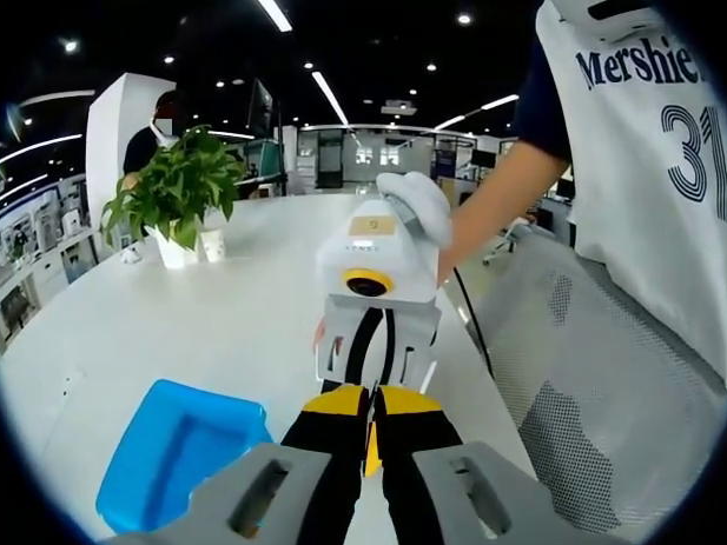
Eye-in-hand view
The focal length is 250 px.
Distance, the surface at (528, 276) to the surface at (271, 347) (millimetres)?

339 mm.

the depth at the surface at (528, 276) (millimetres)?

263 mm.

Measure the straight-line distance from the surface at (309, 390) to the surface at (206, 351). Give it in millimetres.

157 mm.

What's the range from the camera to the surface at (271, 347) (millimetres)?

293 mm.

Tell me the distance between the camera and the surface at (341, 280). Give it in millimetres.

142 mm.

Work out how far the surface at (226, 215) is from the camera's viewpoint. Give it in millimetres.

544 mm.

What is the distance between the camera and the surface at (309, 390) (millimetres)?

235 mm.

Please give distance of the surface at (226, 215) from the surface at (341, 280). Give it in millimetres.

540 mm.

